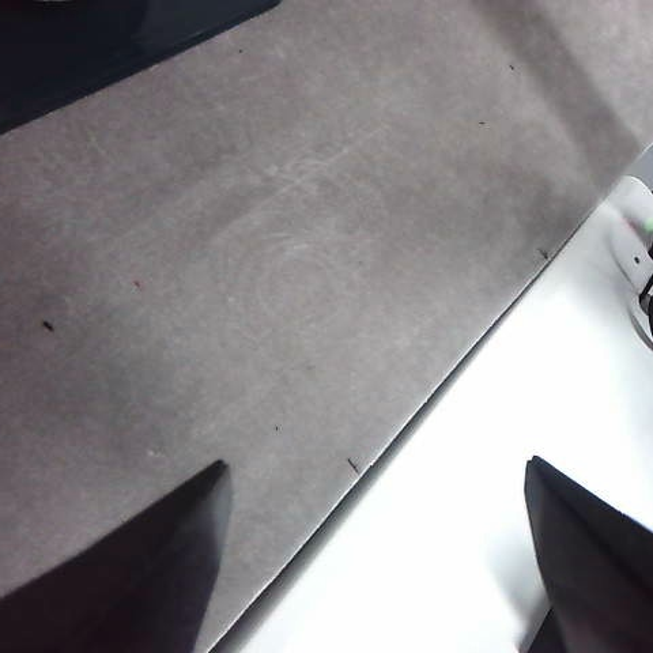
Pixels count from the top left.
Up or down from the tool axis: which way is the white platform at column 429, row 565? down
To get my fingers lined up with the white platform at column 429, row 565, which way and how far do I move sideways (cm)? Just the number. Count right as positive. 2.5
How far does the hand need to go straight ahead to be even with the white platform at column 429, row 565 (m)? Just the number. 0.157
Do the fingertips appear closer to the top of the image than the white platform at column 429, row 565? yes
